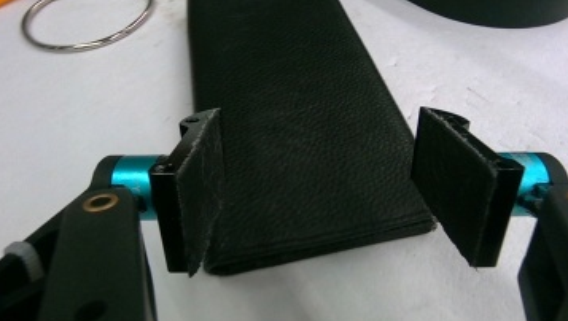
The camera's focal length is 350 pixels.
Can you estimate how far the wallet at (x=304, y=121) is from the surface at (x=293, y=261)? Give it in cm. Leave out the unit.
6.1
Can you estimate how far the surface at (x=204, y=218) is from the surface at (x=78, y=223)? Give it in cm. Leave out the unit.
3.0
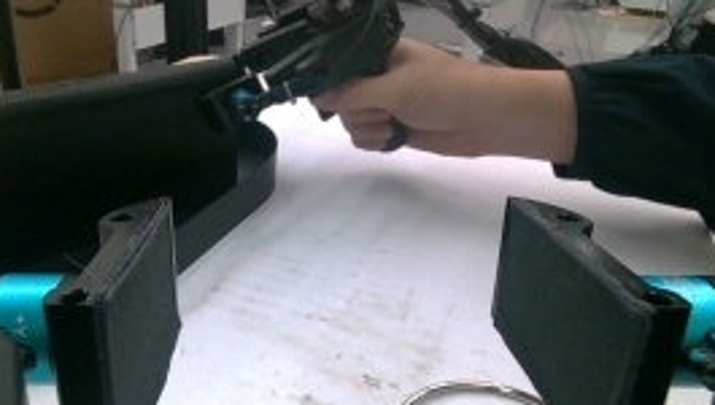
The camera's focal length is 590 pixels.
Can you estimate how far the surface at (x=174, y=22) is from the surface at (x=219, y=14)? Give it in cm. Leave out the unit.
125.0
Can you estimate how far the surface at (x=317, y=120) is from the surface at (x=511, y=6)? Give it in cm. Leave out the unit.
274.1
